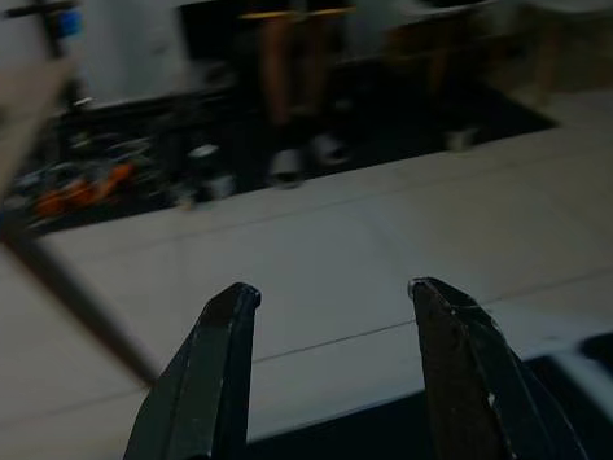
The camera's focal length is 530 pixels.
is the point at (430,305) more distant from the lens than the point at (474,450)
Return a boolean.
Answer:
True
Range to the point at (434,377)? Reply in plain English.
Answer:
Approximately 9.3cm.
Who's farther from the camera here, the point at (446,306) or the point at (213,402)? Reply in plain English.
Answer:
The point at (446,306) is more distant.
